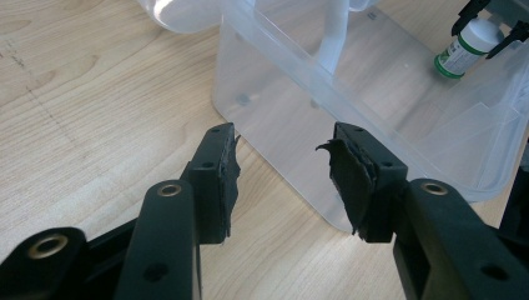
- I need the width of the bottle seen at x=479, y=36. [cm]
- Roughly 3.2 cm.
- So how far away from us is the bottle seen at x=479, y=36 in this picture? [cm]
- Roughly 28.5 cm.
